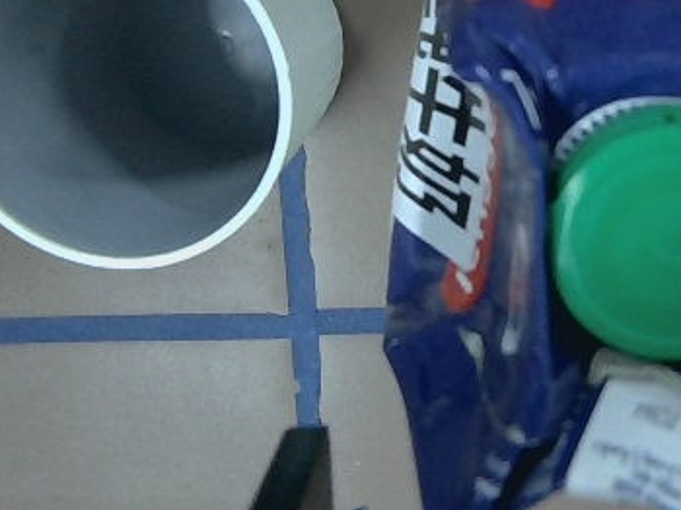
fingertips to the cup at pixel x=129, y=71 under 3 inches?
nope
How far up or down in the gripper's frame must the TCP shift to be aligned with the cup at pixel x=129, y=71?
up by 2.5 inches
